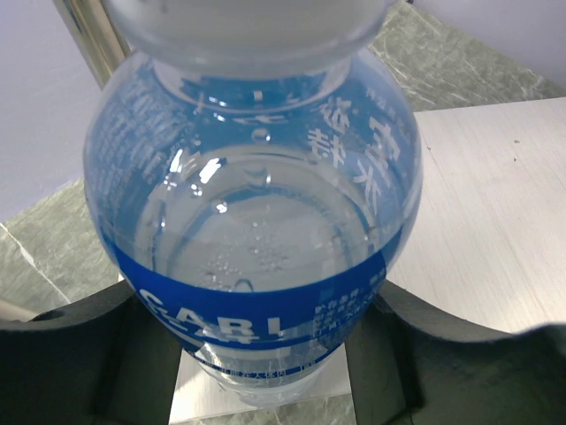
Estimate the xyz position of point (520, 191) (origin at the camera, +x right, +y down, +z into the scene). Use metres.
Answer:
(0.177, -0.017, 0.254)

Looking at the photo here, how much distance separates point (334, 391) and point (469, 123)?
0.24 meters

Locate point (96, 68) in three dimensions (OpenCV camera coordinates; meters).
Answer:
(-0.101, -0.080, 0.187)

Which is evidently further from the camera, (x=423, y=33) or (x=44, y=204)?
(x=423, y=33)

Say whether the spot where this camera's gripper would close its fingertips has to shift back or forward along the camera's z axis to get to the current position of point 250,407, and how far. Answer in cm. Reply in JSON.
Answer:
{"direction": "forward", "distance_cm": 3.7}

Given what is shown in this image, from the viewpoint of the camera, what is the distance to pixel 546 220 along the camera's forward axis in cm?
24.2

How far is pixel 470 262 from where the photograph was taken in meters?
0.23

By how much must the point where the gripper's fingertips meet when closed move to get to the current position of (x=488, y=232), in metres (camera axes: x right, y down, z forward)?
(0.149, -0.006, 0.088)

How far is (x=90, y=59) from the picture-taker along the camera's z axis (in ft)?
0.60

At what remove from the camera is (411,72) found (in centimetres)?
41.9

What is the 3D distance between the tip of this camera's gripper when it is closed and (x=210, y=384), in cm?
9.0

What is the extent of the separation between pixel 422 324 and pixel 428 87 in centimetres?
40.3

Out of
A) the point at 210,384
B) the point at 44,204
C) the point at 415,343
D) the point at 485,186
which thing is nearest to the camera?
the point at 415,343

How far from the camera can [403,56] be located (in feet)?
1.42

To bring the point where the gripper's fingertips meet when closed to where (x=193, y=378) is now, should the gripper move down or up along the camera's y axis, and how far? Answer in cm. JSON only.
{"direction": "down", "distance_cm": 7.2}

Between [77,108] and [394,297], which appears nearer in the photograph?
[394,297]

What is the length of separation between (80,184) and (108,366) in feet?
1.00

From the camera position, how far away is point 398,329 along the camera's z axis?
74 mm

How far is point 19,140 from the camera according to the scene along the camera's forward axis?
27.6 cm

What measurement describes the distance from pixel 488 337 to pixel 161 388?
3.65 inches

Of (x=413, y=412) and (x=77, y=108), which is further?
(x=77, y=108)

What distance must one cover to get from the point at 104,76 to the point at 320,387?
20.9cm

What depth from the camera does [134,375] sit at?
8.7cm

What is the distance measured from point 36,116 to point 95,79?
12.2cm

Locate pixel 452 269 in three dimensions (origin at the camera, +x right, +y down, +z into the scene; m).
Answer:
(0.111, 0.035, 0.223)

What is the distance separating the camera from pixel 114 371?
0.08 metres

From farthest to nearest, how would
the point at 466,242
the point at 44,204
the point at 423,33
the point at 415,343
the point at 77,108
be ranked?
1. the point at 423,33
2. the point at 44,204
3. the point at 77,108
4. the point at 466,242
5. the point at 415,343
